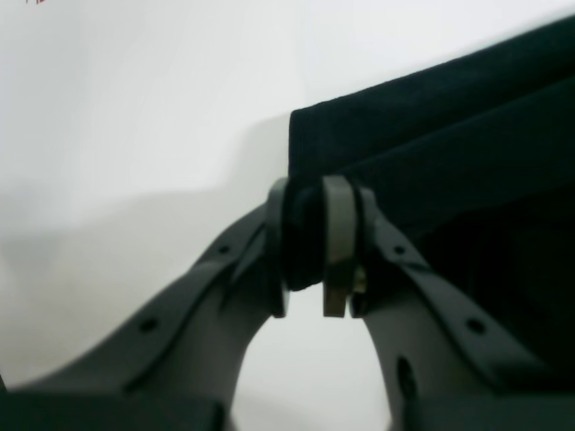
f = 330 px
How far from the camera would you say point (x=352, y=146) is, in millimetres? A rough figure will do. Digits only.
149
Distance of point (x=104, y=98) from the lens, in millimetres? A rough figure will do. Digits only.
208
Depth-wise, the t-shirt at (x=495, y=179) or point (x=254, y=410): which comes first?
t-shirt at (x=495, y=179)
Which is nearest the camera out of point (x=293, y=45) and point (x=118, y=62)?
point (x=293, y=45)
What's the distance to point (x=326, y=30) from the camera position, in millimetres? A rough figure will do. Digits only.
156
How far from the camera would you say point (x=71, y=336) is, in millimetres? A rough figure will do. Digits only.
256
